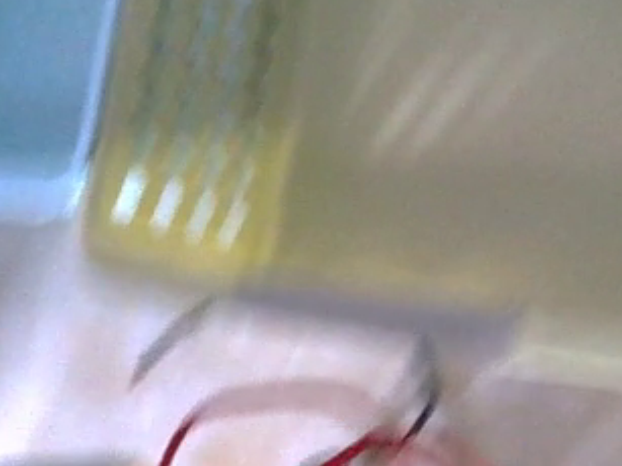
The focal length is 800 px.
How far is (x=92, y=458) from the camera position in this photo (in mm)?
346

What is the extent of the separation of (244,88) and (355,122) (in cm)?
4.2

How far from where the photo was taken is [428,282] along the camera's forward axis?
274mm

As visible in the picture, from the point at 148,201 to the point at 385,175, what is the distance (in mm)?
83

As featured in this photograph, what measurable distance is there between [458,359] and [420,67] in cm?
10.6

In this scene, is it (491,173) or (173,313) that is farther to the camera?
(173,313)

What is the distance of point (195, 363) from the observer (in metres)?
0.325

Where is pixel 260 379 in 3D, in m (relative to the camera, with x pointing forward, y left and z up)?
(0.307, 0.019, -0.056)

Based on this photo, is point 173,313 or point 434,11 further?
point 173,313

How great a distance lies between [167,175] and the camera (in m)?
0.272

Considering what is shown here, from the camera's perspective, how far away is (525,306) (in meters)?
0.254

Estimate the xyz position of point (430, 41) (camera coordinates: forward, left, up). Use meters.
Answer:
(0.288, -0.044, 0.069)

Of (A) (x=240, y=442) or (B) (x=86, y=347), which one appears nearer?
(A) (x=240, y=442)

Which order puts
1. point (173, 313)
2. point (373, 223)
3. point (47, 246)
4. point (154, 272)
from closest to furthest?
point (154, 272) < point (373, 223) < point (173, 313) < point (47, 246)

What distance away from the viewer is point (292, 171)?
313mm

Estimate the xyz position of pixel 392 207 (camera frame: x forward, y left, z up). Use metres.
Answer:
(0.286, -0.029, 0.009)

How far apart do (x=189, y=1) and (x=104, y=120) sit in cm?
5.4

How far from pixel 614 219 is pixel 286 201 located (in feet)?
0.414

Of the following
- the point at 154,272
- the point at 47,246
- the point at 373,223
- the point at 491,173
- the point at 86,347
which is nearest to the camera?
the point at 154,272

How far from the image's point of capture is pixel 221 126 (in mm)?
291

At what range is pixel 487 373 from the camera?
0.843ft

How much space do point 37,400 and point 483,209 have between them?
0.224 metres

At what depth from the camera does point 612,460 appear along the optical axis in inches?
9.04
